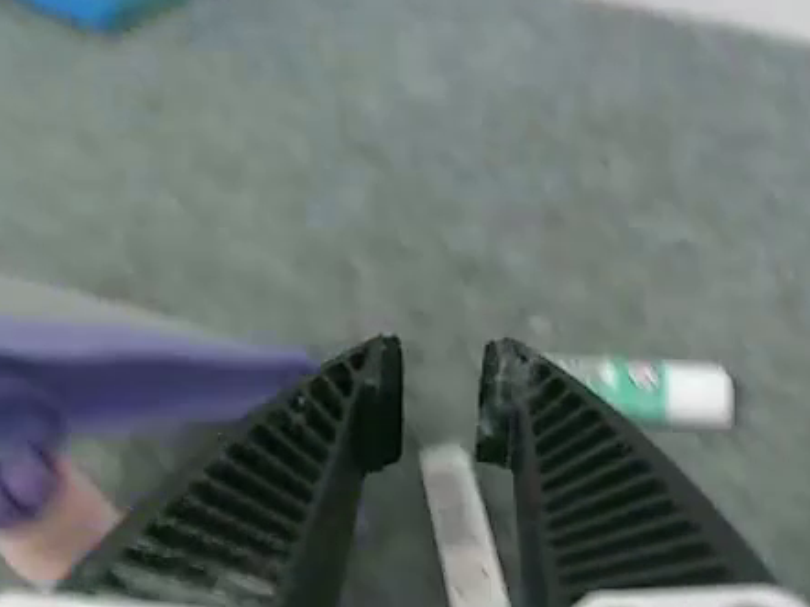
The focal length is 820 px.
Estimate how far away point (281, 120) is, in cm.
42.6
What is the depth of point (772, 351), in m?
0.312
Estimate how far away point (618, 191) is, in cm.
37.6
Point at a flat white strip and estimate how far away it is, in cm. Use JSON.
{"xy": [462, 549], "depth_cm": 25.0}
